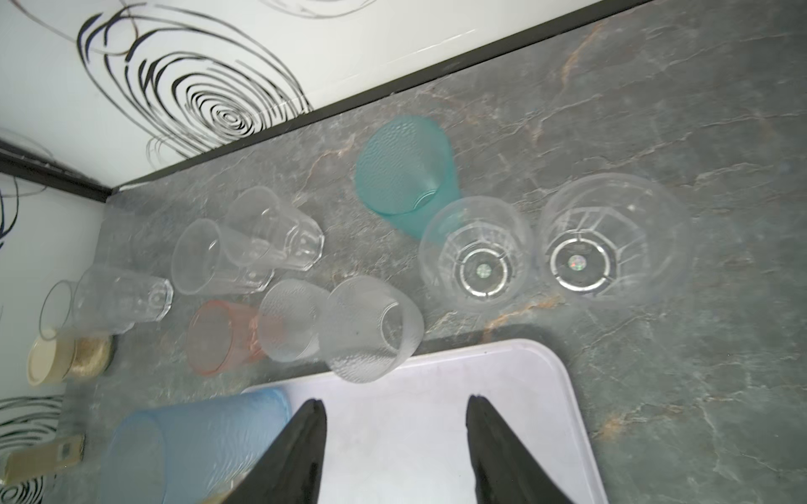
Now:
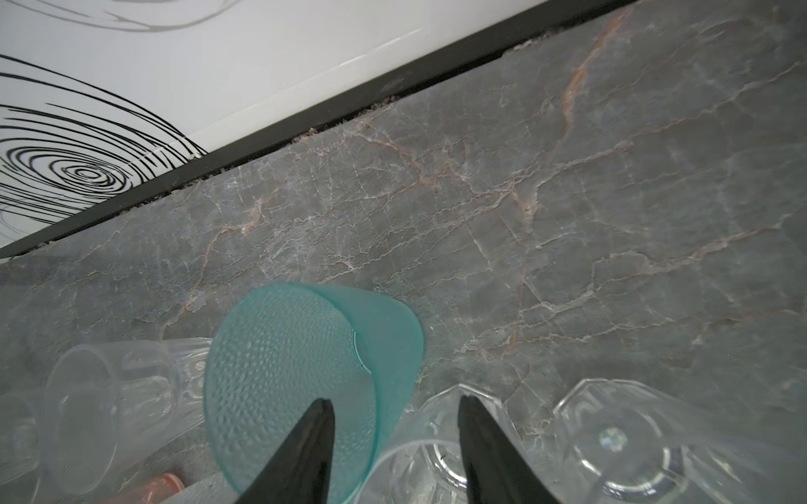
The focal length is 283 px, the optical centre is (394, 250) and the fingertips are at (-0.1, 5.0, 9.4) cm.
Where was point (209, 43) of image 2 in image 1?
[346, 28]
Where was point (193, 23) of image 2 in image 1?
[341, 14]
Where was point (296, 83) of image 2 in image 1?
[388, 61]
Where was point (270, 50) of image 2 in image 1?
[380, 35]
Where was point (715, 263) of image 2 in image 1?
[646, 161]
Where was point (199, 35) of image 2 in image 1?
[342, 23]
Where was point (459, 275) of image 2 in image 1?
[486, 175]
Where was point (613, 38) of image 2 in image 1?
[595, 36]
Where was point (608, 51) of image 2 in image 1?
[592, 43]
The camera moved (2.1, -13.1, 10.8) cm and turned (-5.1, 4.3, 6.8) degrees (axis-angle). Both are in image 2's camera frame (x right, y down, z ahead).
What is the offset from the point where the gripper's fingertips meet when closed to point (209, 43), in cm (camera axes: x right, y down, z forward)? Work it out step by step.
Same point in image 1: (346, 28)
Lens distortion: small
With the camera's turn undone = (346, 28) rotated by (5.1, -4.3, -6.8) degrees = (289, -11)
Parallax in x = 289 - 209 = 80 px
Pixels from centre = 289 - 394 = -105 px
Depth = (focal length * move right - pixels from centre * move ahead) / parallax = (283 * 2.1 - (-105) * 10.8) / 80 = (594.3 - (-1134)) / 80 = 1728.3 / 80 = 21.6 cm
Right of the camera: about -14.2 cm
Down from the camera: about -14.9 cm
Offset = (right, down, depth) - fingertips = (-14.2, -14.9, 21.6) - (-0.1, 5.0, 9.4) = (-14.1, -19.9, 12.2) cm
Between the fingers? no
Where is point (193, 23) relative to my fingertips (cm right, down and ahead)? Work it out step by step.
Same point in image 1: (341, 14)
Lens distortion: small
With the camera's turn undone = (341, 14) rotated by (5.1, -4.3, -6.8) degrees = (281, -28)
Parallax in x = 281 - 193 = 88 px
Pixels from centre = 281 - 394 = -113 px
Depth = (focal length * move right - pixels from centre * move ahead) / parallax = (283 * 2.1 - (-113) * 10.8) / 88 = (594.3 - (-1220.4)) / 88 = 1814.7 / 88 = 20.6 cm
Right of the camera: about -14.7 cm
Down from the camera: about -15.5 cm
Offset = (right, down, depth) - fingertips = (-14.7, -15.5, 20.6) - (-0.1, 5.0, 9.4) = (-14.6, -20.5, 11.2) cm
Between the fingers? no
